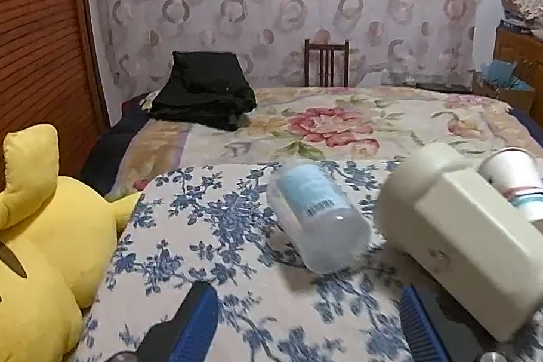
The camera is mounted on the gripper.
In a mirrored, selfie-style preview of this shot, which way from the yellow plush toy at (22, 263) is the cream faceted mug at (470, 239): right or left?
Left.
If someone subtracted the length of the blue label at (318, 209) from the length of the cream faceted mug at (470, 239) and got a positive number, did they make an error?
No.
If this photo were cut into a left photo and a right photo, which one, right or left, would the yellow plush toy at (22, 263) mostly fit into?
Left.
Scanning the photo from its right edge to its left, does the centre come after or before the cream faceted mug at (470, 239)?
After.
